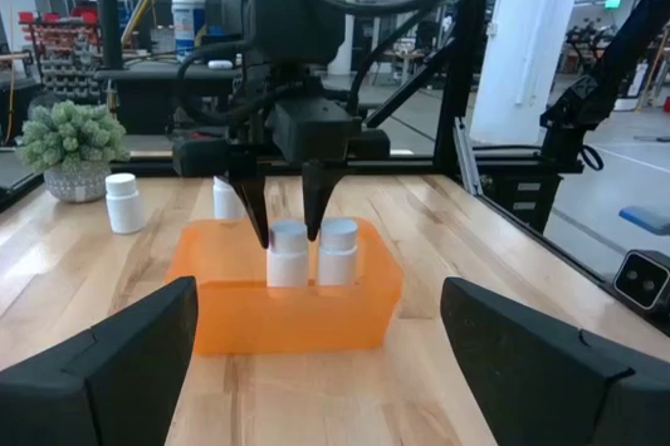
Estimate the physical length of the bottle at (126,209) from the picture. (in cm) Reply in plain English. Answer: around 8 centimeters
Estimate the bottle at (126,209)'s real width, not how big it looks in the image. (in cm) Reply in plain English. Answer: It measures about 4 centimeters.
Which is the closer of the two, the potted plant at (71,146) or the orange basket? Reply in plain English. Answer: The closer one is the orange basket.
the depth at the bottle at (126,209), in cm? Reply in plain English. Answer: 54 centimeters or so.
